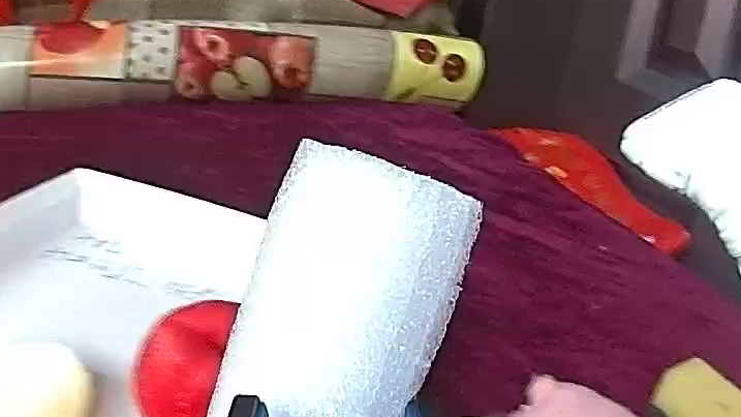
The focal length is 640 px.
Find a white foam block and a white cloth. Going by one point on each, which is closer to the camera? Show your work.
White foam block: pixel (353, 355), depth ≈ 11.2 cm
White cloth: pixel (731, 200), depth ≈ 15.3 cm
Depths: 11.2 < 15.3
Answer: white foam block
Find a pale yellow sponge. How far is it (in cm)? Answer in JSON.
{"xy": [19, 404], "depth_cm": 23.7}
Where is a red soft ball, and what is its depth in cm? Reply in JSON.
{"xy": [179, 370], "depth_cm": 22.0}
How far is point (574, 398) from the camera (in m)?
0.280
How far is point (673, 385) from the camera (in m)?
0.318
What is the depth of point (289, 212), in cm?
11.8
